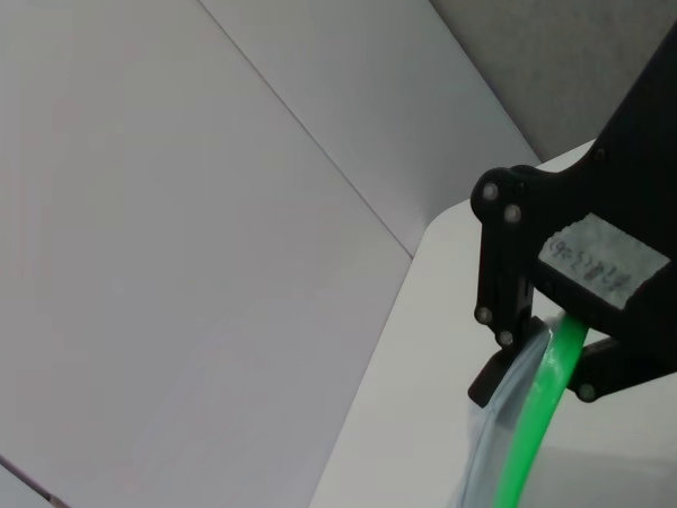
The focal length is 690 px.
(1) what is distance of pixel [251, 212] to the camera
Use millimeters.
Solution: 577 millimeters
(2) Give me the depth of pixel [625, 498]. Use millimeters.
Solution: 366 millimeters
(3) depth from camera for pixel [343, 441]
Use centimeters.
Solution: 57.2 centimeters
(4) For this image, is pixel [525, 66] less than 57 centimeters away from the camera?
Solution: no
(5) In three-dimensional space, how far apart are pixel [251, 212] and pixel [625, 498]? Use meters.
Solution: 0.349 meters
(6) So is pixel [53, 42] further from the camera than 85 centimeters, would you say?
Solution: no
